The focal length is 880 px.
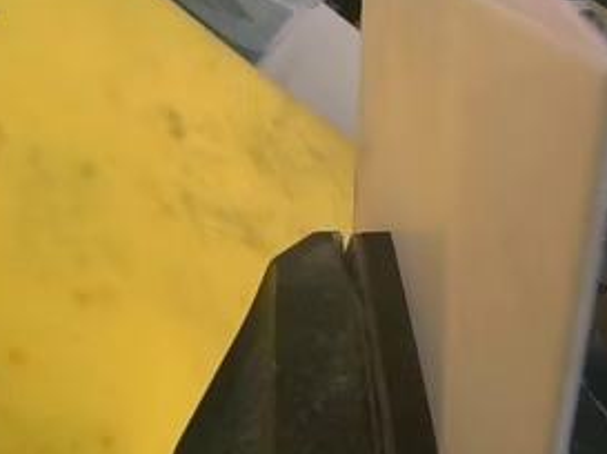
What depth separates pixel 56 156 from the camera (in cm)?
28.4

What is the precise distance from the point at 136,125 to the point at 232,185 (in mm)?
44

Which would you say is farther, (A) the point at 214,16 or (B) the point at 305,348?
(A) the point at 214,16

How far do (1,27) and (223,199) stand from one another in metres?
0.104

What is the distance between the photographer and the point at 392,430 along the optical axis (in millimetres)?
63

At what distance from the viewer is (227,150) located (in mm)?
359

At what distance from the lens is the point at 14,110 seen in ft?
0.947

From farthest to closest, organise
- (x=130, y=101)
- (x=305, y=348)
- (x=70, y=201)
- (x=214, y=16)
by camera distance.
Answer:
1. (x=214, y=16)
2. (x=130, y=101)
3. (x=70, y=201)
4. (x=305, y=348)

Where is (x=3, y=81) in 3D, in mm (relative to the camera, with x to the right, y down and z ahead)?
(-103, -50, 295)

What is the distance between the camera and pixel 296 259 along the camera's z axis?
8.1 cm

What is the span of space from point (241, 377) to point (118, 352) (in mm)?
178

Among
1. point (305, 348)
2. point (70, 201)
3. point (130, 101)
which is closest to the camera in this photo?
point (305, 348)

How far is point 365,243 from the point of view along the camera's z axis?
0.081 meters

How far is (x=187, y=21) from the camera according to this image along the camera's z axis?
0.426 metres

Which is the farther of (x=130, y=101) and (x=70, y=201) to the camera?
(x=130, y=101)

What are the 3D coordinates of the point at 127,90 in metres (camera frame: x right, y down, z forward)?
(-0.070, -0.054, 0.343)

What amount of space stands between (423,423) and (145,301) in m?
0.207

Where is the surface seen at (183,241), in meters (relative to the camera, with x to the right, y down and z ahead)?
(-0.041, 0.005, 0.295)

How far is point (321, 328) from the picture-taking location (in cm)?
7.0

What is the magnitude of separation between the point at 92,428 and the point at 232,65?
24.3cm

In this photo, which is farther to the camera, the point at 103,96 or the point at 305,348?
the point at 103,96

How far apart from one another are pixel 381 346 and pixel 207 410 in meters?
0.014

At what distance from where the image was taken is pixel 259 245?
12.69 inches
